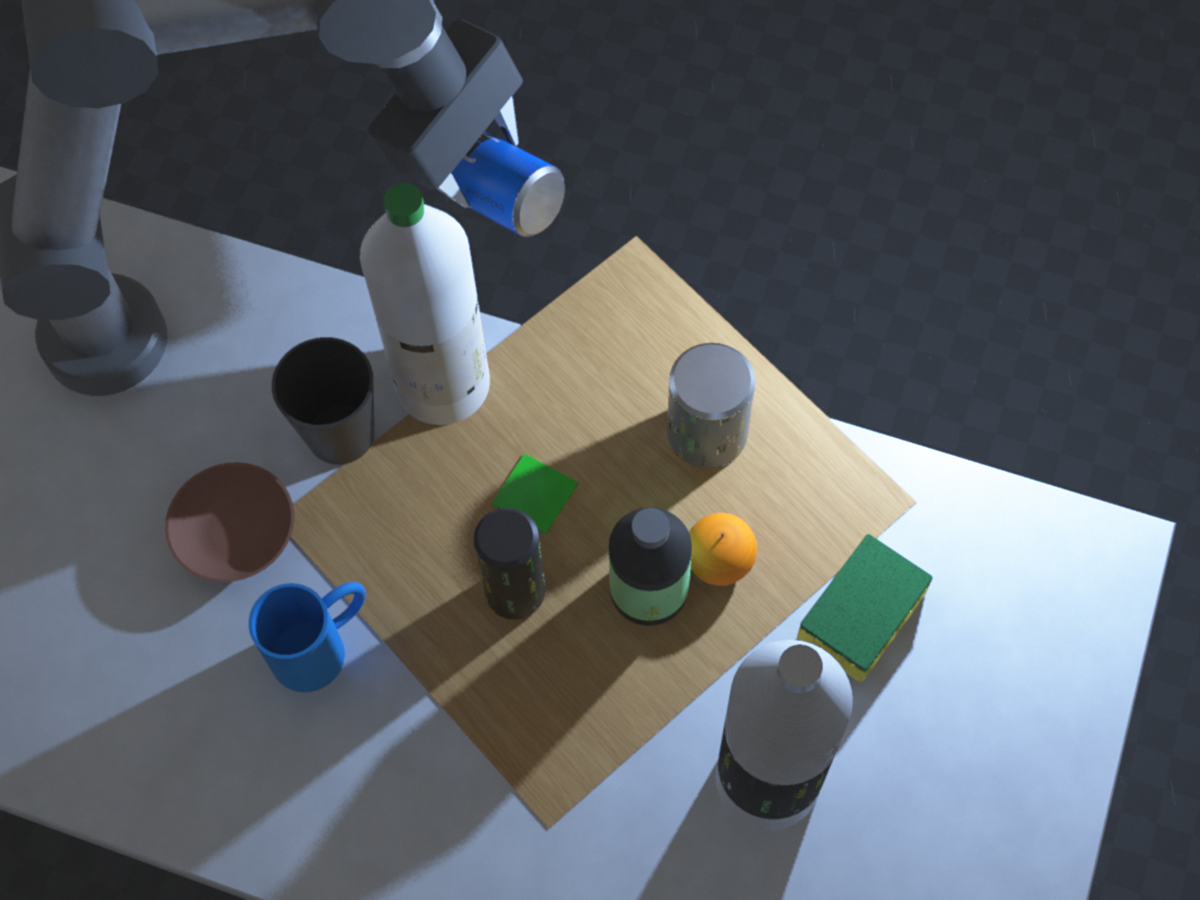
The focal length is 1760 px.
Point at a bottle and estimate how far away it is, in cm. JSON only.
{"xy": [649, 566], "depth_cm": 142.9}
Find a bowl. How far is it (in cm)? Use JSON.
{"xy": [229, 522], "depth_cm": 157.3}
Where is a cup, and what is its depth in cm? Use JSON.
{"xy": [327, 397], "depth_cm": 160.7}
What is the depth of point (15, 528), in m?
1.58
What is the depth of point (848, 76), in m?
2.52
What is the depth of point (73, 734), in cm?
150.0
